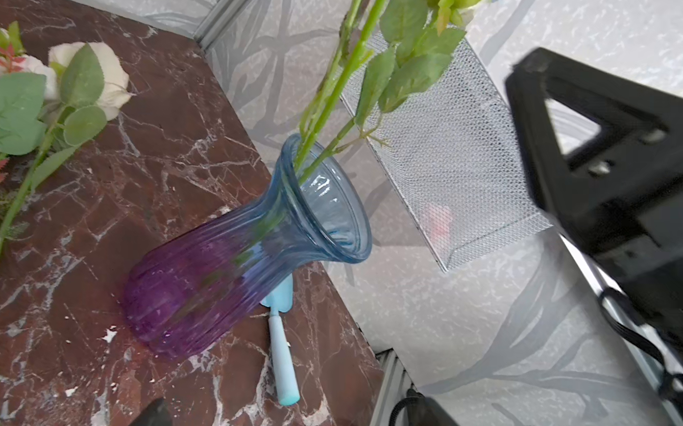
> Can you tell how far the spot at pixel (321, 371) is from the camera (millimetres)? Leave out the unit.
503
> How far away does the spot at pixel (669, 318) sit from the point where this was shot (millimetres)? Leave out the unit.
194
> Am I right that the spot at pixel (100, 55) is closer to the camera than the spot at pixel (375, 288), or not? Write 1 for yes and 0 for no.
1
